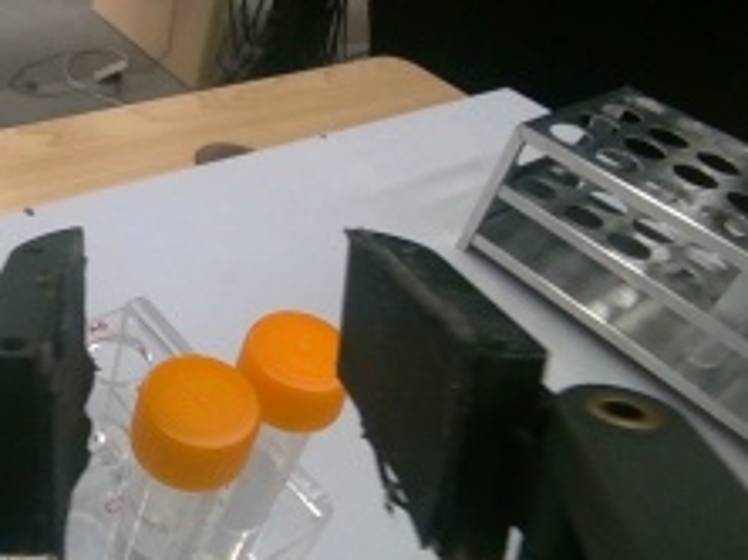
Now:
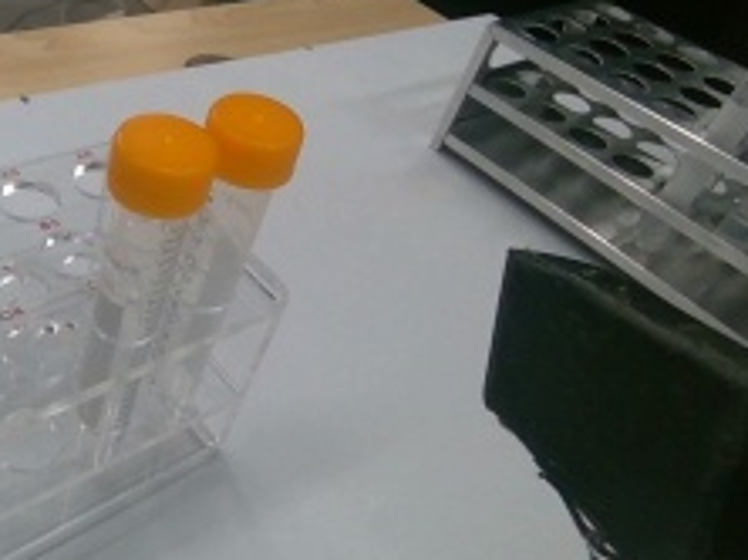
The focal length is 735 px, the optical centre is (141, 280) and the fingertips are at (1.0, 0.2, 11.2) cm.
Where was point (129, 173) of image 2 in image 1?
[160, 441]
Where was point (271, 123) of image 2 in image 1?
[315, 351]
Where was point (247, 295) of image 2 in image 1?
[288, 512]
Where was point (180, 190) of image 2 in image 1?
[217, 461]
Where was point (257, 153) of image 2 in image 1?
[301, 396]
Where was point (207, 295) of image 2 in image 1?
[242, 515]
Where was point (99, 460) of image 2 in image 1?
out of view
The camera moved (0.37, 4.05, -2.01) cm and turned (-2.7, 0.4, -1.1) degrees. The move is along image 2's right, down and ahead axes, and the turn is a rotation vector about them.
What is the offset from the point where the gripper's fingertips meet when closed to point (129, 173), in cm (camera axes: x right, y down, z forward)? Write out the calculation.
Same point in image 1: (160, 441)
Lens distortion: small
Corrected for the turn = (160, 441) rotated by (2.7, -0.4, 1.1) degrees = (152, 405)
Parallax in y = 405 − 173 = 232 px
Pixels from centre = 405 − 280 = 125 px
Depth = (focal length × move down − pixels from centre × move ahead) ÷ parallax = (735 × 4.05 − 125 × (-2.01)) ÷ 232 = (2976.75 − (-251.25)) ÷ 232 = 3228 ÷ 232 = 13.9 cm
Right of the camera = (x − centre x) × depth ÷ focal length = (129 − 141) × 13.9 ÷ 735 = -0.2 cm
Down from the camera = (y − centre y) × depth ÷ focal length = (173 − 280) × 13.9 ÷ 735 = -2.0 cm
Offset = (right, down, depth) − fingertips = (-0.2, -2.0, 13.9) − (1.0, 0.2, 11.2) = (-1.2, -2.2, 2.7) cm
Would the fingertips close on that exact spot? no
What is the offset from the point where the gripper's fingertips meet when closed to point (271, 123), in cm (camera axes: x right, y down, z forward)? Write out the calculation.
Same point in image 1: (315, 351)
Lens distortion: small
Corrected for the turn = (315, 351) rotated by (2.7, -0.4, 1.1) degrees = (308, 319)
Parallax in y = 319 − 123 = 196 px
Pixels from centre = 319 − 280 = 39 px
Depth = (focal length × move down − pixels from centre × move ahead) ÷ parallax = (735 × 4.05 − 39 × (-2.01)) ÷ 196 = (2976.75 − (-78.39)) ÷ 196 = 3055.14 ÷ 196 = 15.6 cm
Right of the camera = (x − centre x) × depth ÷ focal length = (271 − 141) × 15.6 ÷ 735 = 2.8 cm
Down from the camera = (y − centre y) × depth ÷ focal length = (123 − 280) × 15.6 ÷ 735 = -3.3 cm
Offset = (right, down, depth) − fingertips = (2.8, -3.3, 15.6) − (1.0, 0.2, 11.2) = (1.8, -3.5, 4.4) cm
Would the fingertips close on that exact spot? no
